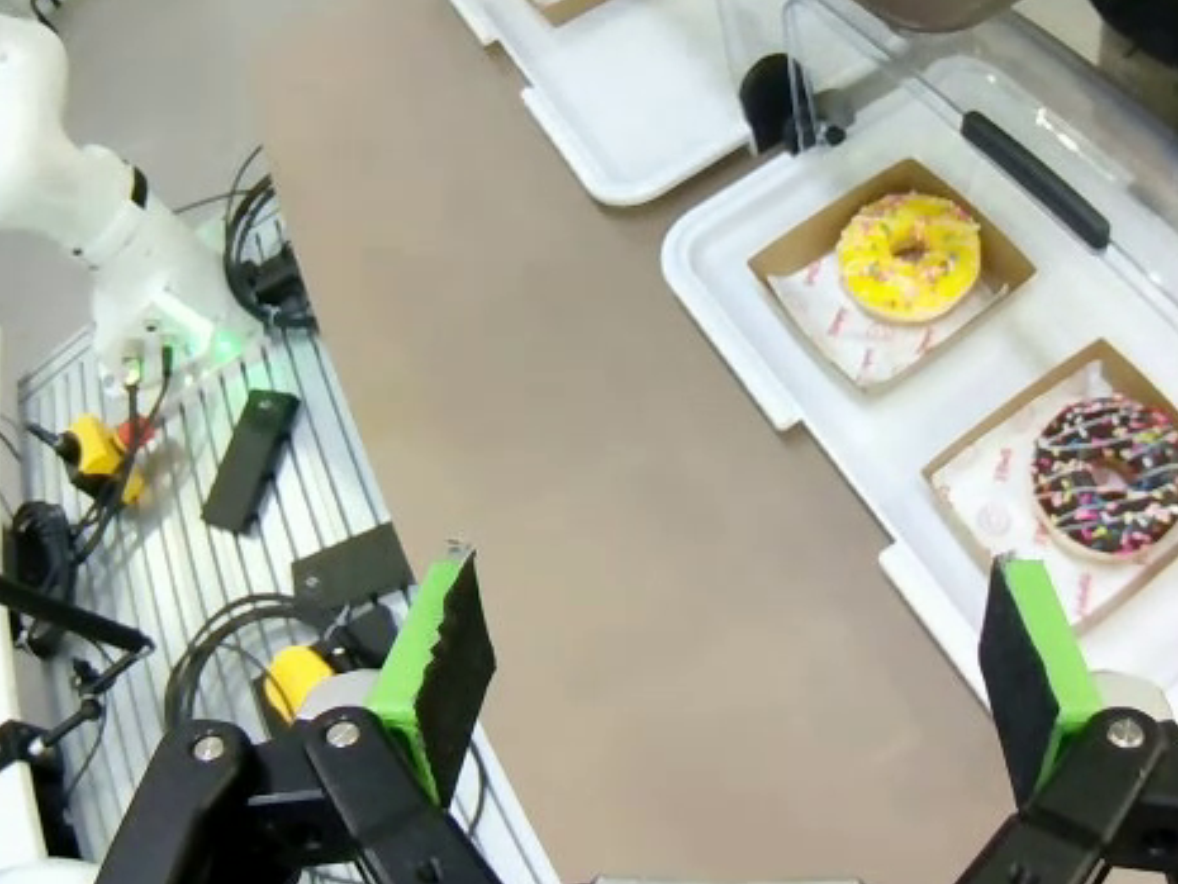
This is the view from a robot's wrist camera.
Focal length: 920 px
**Does nudging the yellow donut at 908,252 toward the right edge of the picture mean closing in on the sprinkled donut at 1110,467 sideways?**
yes

**When passing the yellow donut at 908,252 over to the sprinkled donut at 1110,467, does the object travel rightward in the photo?**
yes

